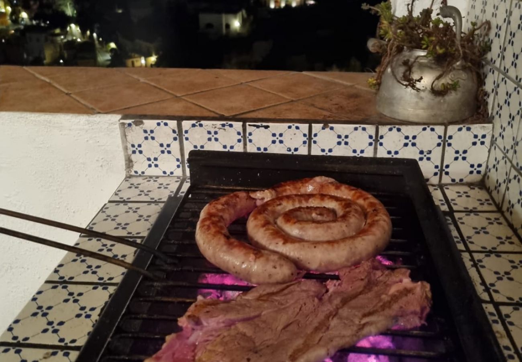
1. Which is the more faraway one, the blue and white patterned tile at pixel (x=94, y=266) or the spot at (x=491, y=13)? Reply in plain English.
The more distant is the spot at (x=491, y=13).
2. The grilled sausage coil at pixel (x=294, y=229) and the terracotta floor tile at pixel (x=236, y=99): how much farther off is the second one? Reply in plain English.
My estimate is 0.36 m.
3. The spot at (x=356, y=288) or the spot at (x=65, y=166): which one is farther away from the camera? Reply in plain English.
Farther: the spot at (x=65, y=166)
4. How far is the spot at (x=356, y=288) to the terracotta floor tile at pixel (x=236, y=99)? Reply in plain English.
I get 0.53 m.
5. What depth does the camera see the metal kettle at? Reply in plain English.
Around 1.21 m.
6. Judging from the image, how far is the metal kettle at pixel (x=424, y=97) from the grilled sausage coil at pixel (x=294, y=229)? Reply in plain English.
About 0.35 m apart.
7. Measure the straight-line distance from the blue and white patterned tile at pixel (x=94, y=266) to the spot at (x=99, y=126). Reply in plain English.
They're about 0.32 m apart.
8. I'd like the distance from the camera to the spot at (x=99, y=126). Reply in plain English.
Looks like 1.29 m.
